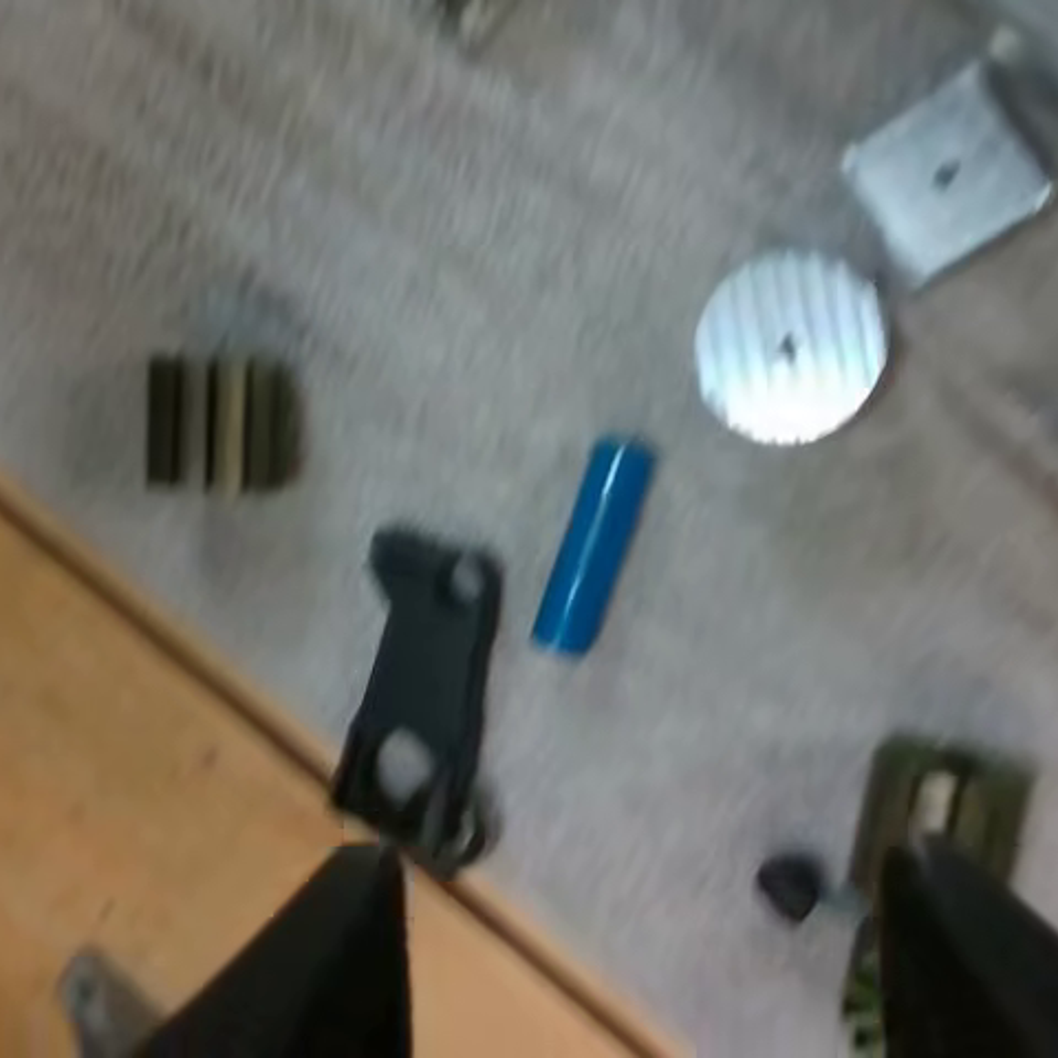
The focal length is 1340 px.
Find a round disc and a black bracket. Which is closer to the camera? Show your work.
Round disc: pixel (792, 340), depth ≈ 34.9 cm
Black bracket: pixel (419, 710), depth ≈ 40.1 cm
Compare the depths: 34.9 < 40.1
Closer to the camera: round disc
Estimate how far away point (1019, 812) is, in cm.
34.3
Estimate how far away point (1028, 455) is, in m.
0.360
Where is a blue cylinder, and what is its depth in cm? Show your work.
Pixel: (602, 527)
Edge pixels: (559, 652), (630, 439)
Apparent size = sqrt((630 - 559)^2 + (652 - 439)^2) = 225 px
True size ≈ 6.5 cm
Distance = focal length * true size / apparent size = 1340 * 6.5 / 225 = 38.7 cm
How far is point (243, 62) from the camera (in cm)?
41.7
